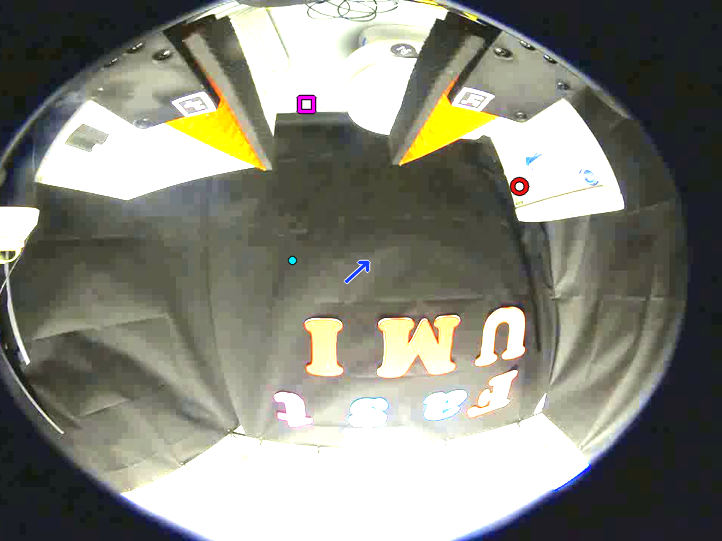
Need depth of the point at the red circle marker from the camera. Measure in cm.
about 60.2 centimeters
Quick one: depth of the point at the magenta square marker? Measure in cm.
about 94.8 centimeters
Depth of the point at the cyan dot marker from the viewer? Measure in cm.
about 111.8 centimeters
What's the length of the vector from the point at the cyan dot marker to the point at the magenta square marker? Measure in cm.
about 91.8 centimeters
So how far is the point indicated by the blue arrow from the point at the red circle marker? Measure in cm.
about 74.4 centimeters
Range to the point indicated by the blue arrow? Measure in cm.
about 112.6 centimeters
